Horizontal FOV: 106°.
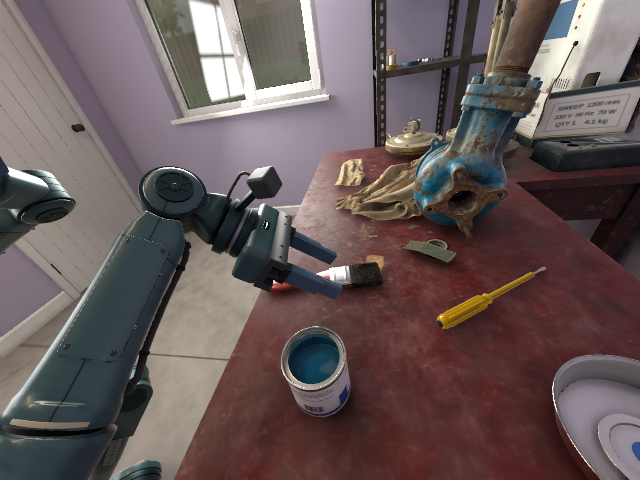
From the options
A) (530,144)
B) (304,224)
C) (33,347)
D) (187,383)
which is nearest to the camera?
(304,224)

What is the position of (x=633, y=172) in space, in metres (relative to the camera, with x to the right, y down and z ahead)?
(0.802, -0.173, 0.622)

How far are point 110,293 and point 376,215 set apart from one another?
0.535 metres

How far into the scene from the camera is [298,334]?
30.0cm

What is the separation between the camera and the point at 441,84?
1.582 m

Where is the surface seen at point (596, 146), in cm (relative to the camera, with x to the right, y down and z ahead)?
(75.7, -25.6, 66.6)

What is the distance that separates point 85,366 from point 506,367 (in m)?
0.423

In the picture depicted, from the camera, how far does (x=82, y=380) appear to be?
177 mm

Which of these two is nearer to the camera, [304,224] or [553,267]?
[553,267]

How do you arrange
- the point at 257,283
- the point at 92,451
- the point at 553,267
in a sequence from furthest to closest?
the point at 553,267 > the point at 257,283 > the point at 92,451

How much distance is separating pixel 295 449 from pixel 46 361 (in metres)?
0.237

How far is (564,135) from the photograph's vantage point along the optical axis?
80.1 cm

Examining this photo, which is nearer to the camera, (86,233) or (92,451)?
(92,451)

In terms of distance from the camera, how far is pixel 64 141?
5.797 ft

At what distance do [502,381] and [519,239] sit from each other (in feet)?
1.030

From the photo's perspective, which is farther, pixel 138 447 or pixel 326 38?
pixel 326 38

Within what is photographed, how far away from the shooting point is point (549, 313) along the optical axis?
1.136ft

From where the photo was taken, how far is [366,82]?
1662mm

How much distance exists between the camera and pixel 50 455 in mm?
152

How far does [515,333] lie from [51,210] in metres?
0.803

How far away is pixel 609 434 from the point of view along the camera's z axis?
0.224 metres

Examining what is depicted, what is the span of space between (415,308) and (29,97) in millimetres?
2598

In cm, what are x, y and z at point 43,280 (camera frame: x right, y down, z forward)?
(-184.8, 27.1, 162.6)
